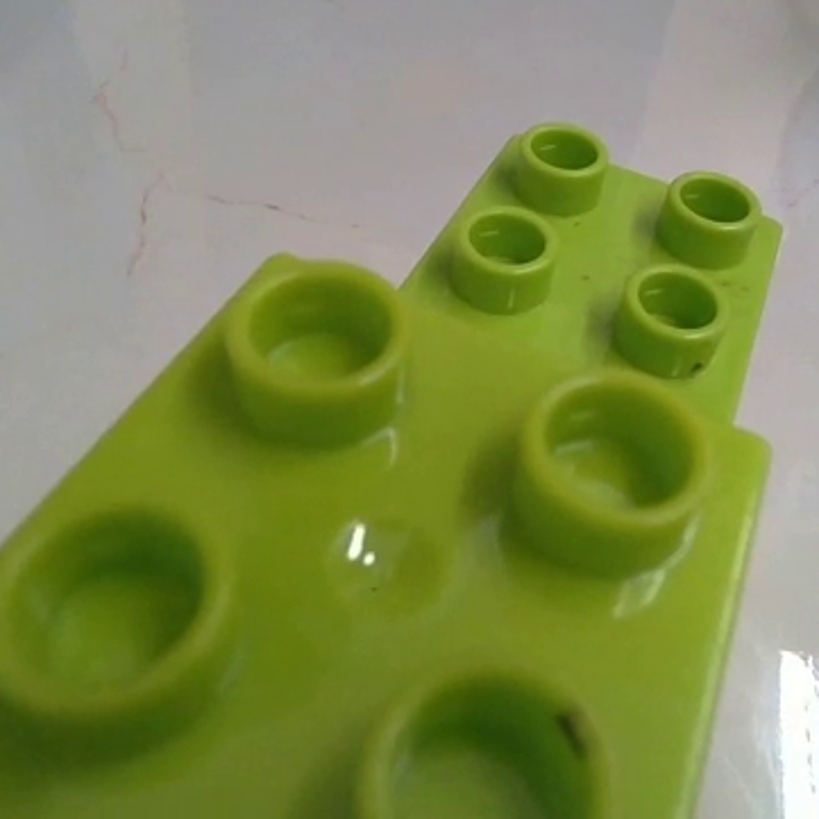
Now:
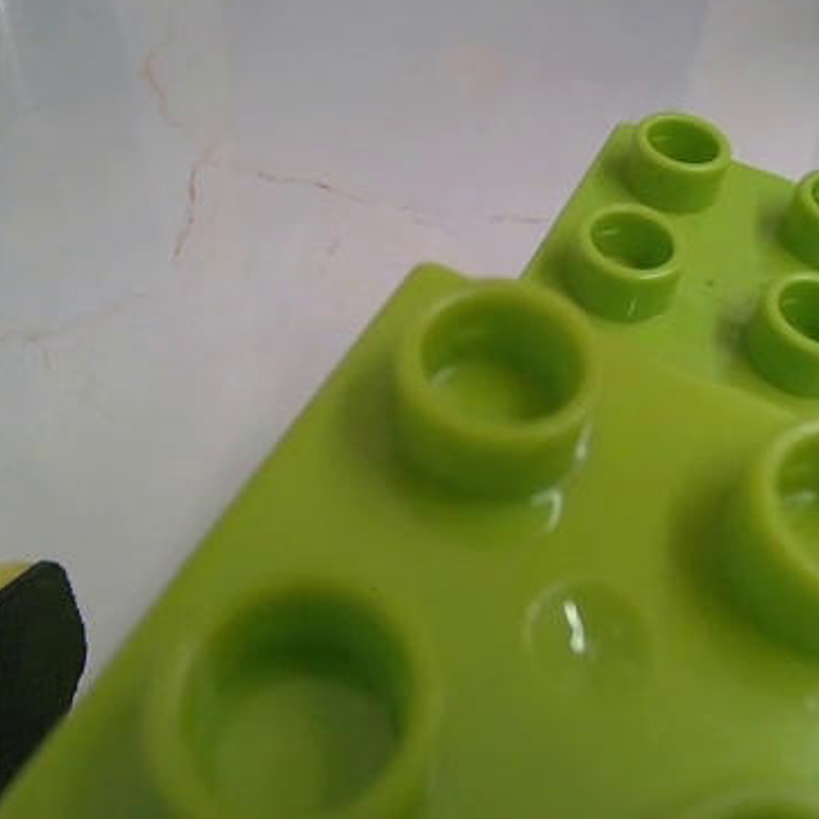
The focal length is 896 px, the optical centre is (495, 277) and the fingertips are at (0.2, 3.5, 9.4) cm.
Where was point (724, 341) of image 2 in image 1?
[596, 331]
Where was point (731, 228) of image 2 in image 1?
[609, 227]
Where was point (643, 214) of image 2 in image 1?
[520, 215]
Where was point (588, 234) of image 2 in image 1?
[467, 235]
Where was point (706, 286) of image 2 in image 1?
[581, 281]
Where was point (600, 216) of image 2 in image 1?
[478, 218]
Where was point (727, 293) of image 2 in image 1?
[600, 287]
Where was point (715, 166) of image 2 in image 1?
[593, 171]
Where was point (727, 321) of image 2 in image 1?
[597, 311]
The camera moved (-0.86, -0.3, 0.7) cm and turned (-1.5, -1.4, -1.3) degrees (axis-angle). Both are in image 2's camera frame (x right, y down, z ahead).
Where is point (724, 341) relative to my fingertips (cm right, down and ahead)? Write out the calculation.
Same point in image 1: (596, 331)
Lens distortion: small
Corrected for the turn = (596, 331) rotated by (1.5, 1.4, 1.3) degrees = (617, 310)
Parallax in x = 617 − 724 = -107 px
Pixels from centre = 617 − 495 = 122 px
Depth = (focal length × move right − pixels from centre × move ahead) ÷ parallax = (896 × (-0.86) − 122 × 0.7) ÷ (-107) = (-770.56 − 85.4) ÷ (-107) = -855.96 ÷ (-107) = 8.0 cm
Right of the camera = (x − centre x) × depth ÷ focal length = (724 − 495) × 8.0 ÷ 896 = 2.0 cm
Down from the camera = (y − centre y) × depth ÷ focal length = (341 − 277) × 8.0 ÷ 896 = 0.6 cm
From the fingertips = (right, down, depth) − fingertips = (2.0, 0.6, 8.0) − (0.2, 3.5, 9.4) = (1.8, -2.9, -1.4) cm
Between the fingers? no
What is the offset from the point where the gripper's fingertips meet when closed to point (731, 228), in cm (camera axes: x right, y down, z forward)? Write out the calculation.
Same point in image 1: (609, 227)
Lens distortion: small
Corrected for the turn = (609, 227) rotated by (1.5, 1.4, 1.3) degrees = (633, 206)
Parallax in x = 633 − 731 = -98 px
Pixels from centre = 633 − 495 = 138 px
Depth = (focal length × move right − pixels from centre × move ahead) ÷ parallax = (896 × (-0.86) − 138 × 0.7) ÷ (-98) = (-770.56 − 96.6) ÷ (-98) = -867.16 ÷ (-98) = 8.8 cm
Right of the camera = (x − centre x) × depth ÷ focal length = (731 − 495) × 8.8 ÷ 896 = 2.3 cm
Down from the camera = (y − centre y) × depth ÷ focal length = (228 − 277) × 8.8 ÷ 896 = -0.5 cm
From the fingertips = (right, down, depth) − fingertips = (2.3, -0.5, 8.8) − (0.2, 3.5, 9.4) = (2.1, -4.0, -0.6) cm
Between the fingers? no
